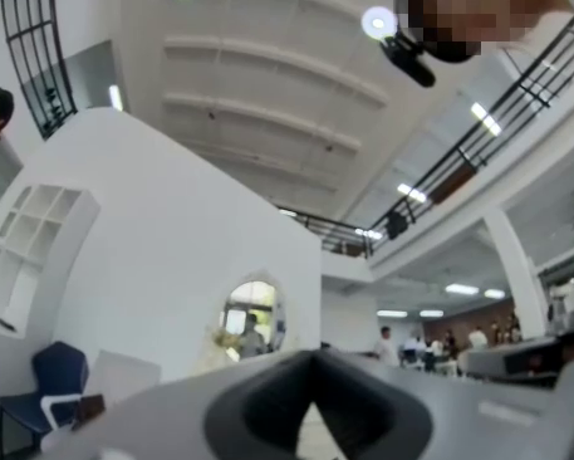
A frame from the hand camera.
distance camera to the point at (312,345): 1126 mm
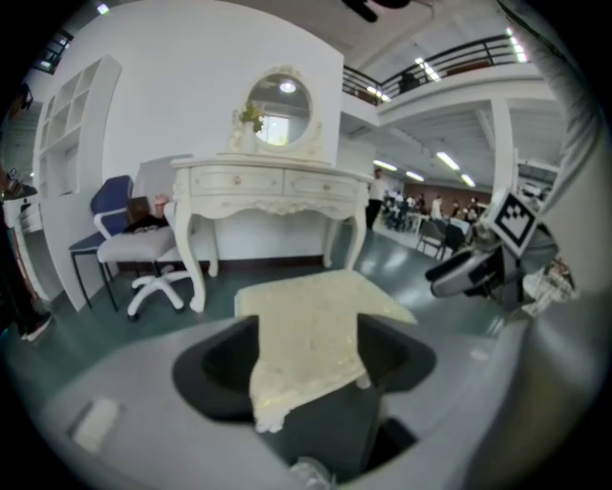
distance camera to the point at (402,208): 4764 mm
